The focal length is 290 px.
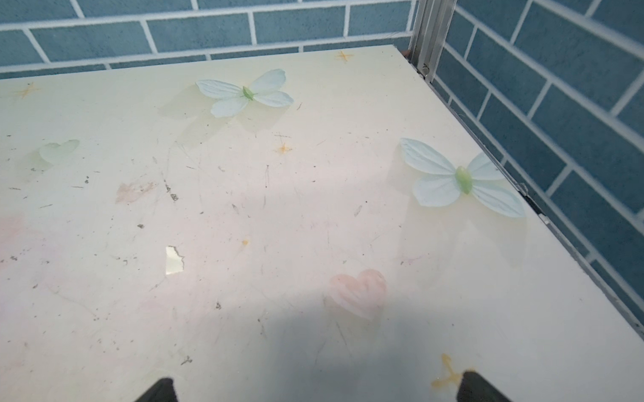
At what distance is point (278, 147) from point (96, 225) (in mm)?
159

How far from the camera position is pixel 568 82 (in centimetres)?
26.4

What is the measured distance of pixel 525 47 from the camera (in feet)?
0.987

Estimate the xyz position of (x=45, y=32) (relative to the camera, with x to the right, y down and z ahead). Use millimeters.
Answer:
(-319, -181, 325)

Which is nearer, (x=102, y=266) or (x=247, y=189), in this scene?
(x=102, y=266)

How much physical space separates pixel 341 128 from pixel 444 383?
22.2cm

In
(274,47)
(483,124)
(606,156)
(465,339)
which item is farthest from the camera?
(274,47)

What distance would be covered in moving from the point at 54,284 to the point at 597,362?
33.1 centimetres

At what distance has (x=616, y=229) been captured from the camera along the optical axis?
0.240 m

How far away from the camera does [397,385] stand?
14.9cm

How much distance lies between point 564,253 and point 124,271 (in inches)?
12.13

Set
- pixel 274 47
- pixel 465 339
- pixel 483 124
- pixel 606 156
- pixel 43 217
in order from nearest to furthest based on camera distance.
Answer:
pixel 465 339 → pixel 43 217 → pixel 606 156 → pixel 483 124 → pixel 274 47

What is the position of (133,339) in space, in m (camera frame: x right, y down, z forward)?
(-0.110, 0.075, 0.156)

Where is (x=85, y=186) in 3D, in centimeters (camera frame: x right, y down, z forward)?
(-19.9, -1.1, 23.1)

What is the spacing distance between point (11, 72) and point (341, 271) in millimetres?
464

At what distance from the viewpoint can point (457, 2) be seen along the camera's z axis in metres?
0.383

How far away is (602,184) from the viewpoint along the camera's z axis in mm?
247

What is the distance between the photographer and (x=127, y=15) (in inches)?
13.16

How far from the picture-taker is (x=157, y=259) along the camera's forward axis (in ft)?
0.625

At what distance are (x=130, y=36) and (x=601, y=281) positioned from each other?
0.545 m

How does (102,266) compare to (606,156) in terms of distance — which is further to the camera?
(606,156)

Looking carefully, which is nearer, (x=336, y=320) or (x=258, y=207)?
(x=336, y=320)

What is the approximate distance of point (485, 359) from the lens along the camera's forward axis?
16.1cm
